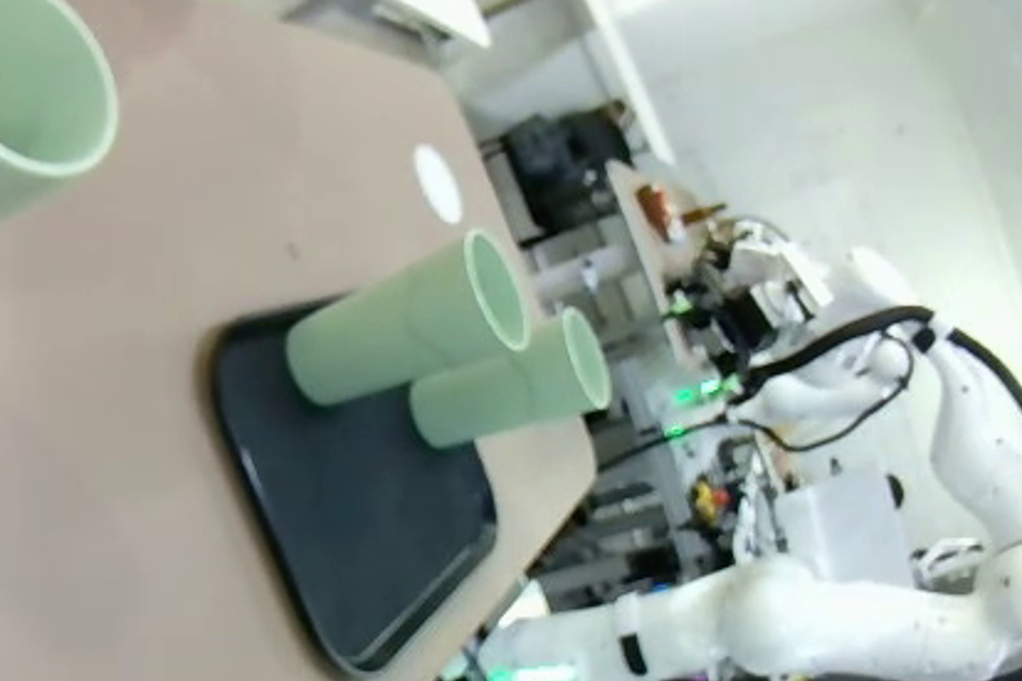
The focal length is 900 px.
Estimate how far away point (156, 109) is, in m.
0.592
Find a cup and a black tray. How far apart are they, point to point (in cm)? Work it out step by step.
Cup: at (452, 309), depth ≈ 56.3 cm
Black tray: at (376, 519), depth ≈ 69.2 cm
Offset across the image ≈ 14.8 cm
Depth offset = 69.2 - 56.3 = 12.9 cm
Straight-line distance = sqrt(offset across the image^2 + depth offset^2) = sqrt(14.8^2 + 12.9^2) = 19.6 cm
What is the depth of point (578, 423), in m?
1.205
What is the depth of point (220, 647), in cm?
50.7
